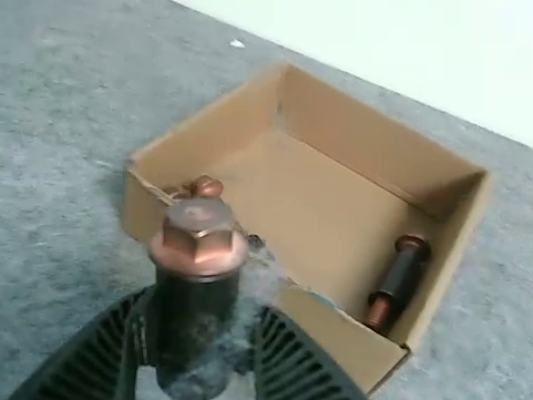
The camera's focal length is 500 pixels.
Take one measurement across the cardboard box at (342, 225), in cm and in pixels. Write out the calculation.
Real span ~ 15.3 cm
Opposite edges: (184, 120), (443, 292)
Span in pixels = sqrt((443 - 184)**2 + (292 - 120)**2) = 311 px
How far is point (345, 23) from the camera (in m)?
0.437
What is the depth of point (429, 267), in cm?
26.8
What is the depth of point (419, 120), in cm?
42.3
